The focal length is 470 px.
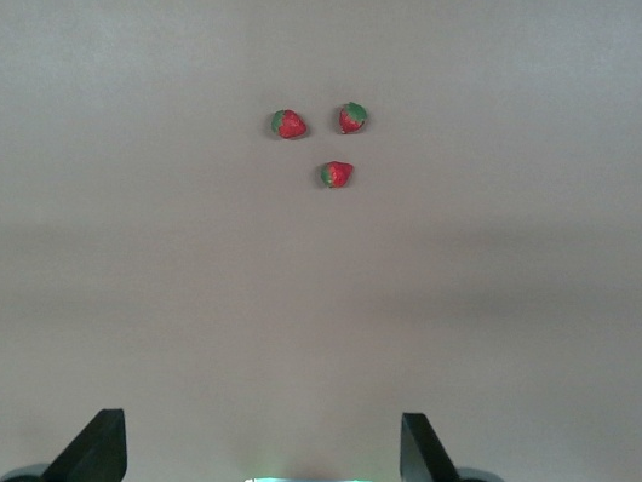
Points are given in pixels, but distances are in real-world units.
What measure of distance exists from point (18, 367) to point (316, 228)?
0.468 meters

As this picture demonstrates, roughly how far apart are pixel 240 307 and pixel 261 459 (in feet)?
0.809

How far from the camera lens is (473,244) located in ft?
2.001

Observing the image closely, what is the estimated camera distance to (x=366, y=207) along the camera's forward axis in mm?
595

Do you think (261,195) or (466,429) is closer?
(261,195)

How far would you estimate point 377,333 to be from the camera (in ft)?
2.093

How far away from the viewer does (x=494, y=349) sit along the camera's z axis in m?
0.649

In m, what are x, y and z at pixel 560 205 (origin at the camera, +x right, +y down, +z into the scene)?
(0.300, -0.044, 0.601)

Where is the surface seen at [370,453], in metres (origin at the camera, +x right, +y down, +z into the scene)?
(0.072, 0.315, 0.688)

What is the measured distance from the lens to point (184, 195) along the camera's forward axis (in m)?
0.584

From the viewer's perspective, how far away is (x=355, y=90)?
560 millimetres

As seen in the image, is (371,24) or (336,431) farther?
(336,431)

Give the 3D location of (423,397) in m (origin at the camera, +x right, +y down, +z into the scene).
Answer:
(0.145, 0.223, 0.665)

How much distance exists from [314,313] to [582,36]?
0.457m

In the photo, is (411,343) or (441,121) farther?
(411,343)

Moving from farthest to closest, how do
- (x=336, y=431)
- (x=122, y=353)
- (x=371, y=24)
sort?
(x=336, y=431) > (x=122, y=353) > (x=371, y=24)

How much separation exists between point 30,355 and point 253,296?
13.01 inches

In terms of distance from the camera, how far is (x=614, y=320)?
25.30 inches

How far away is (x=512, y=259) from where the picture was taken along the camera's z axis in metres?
0.617

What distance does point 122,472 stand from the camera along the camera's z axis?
14.9 cm

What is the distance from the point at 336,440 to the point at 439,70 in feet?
1.703

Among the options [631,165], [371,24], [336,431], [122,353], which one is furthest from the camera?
[336,431]

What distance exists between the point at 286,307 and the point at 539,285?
0.335 meters
